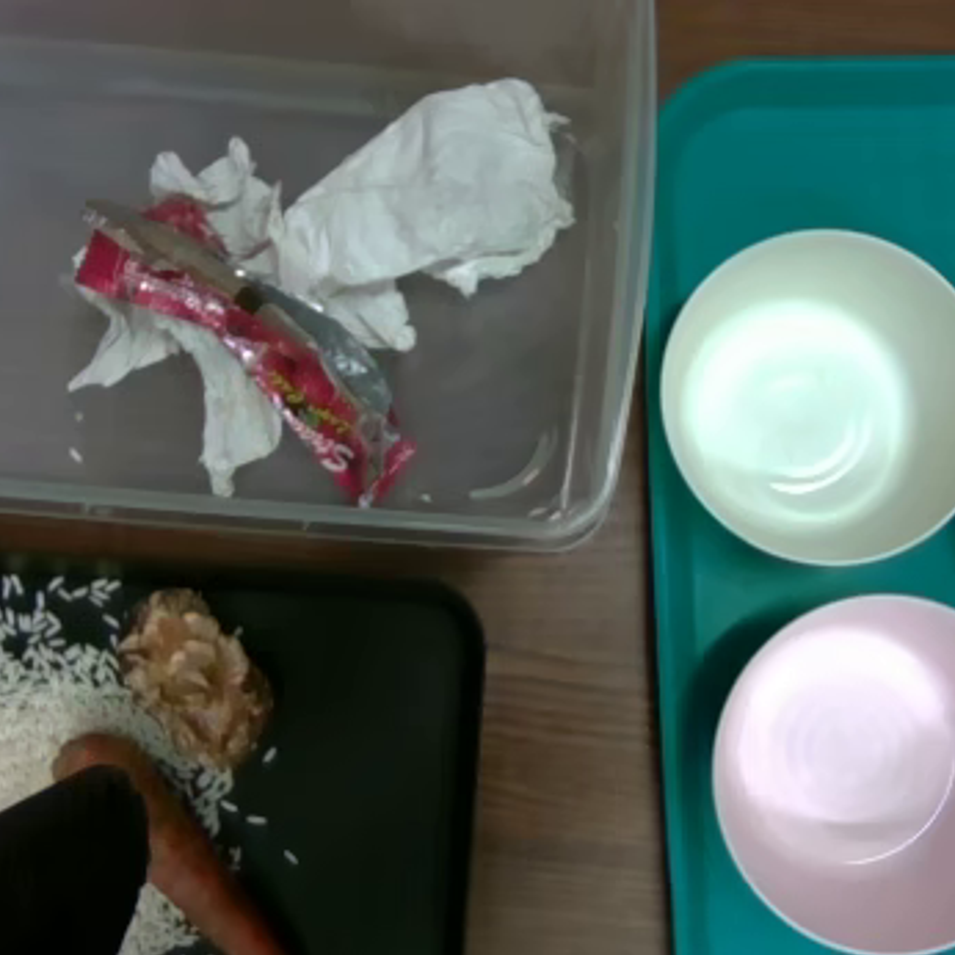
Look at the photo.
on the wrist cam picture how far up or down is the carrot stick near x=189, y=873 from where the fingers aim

down 18.4 cm

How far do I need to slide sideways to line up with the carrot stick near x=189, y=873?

left 13.6 cm

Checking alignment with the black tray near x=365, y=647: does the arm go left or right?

left

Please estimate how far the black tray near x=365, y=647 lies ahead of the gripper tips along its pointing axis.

21.4 cm

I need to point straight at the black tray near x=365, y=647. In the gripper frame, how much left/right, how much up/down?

left 8.0 cm, down 13.1 cm

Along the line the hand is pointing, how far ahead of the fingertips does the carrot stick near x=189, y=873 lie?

15.3 cm

